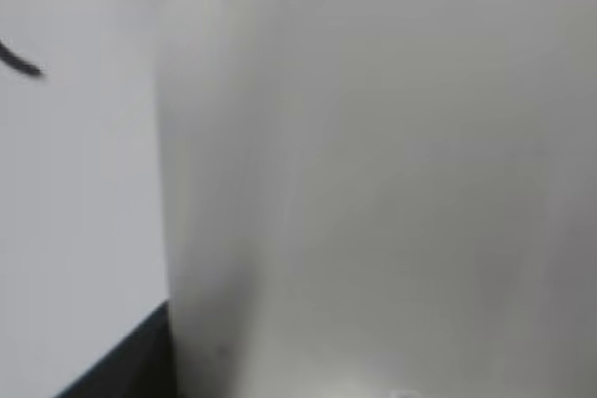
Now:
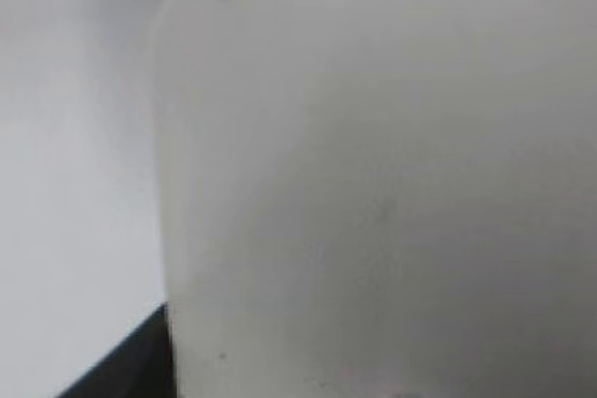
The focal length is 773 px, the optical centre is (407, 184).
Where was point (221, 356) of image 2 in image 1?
moved
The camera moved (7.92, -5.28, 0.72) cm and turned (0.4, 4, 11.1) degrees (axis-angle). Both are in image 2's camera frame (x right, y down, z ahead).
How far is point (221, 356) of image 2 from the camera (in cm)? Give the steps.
Match in image 1: it moved, so can't triangulate
Depth: about 10.1 cm
